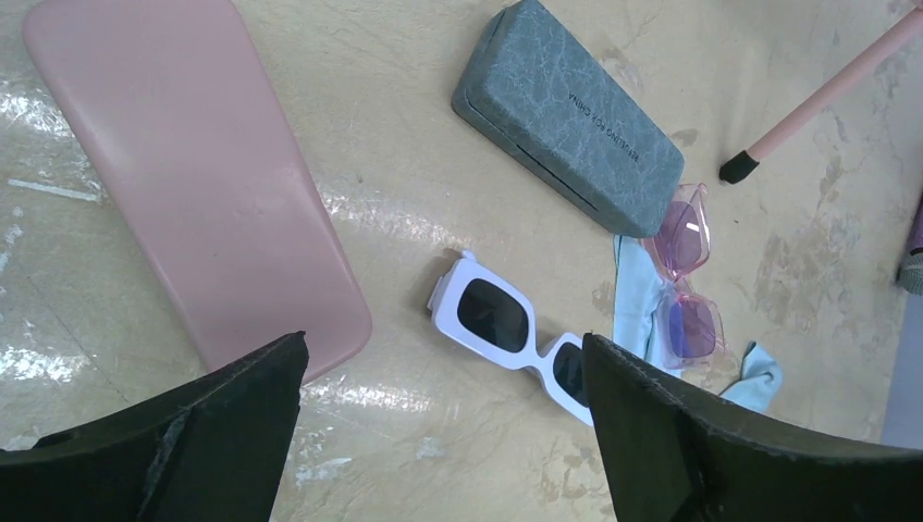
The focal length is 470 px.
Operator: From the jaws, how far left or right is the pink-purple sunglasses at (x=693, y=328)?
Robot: 18.0 cm to the right
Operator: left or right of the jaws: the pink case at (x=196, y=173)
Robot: left
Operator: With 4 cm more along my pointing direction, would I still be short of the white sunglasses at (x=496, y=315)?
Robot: yes
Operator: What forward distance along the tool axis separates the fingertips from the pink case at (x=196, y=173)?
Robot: approx. 6.2 cm
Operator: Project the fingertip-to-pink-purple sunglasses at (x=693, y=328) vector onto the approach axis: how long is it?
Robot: approx. 11.9 cm
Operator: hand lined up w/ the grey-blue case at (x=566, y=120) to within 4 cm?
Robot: no
